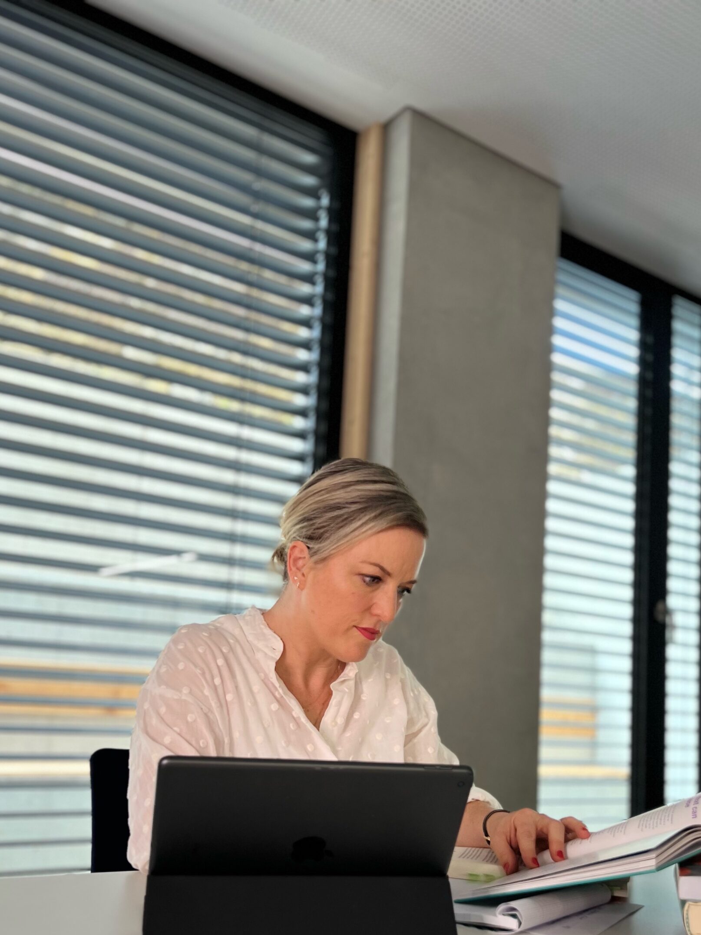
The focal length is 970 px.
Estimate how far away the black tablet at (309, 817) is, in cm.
85.1
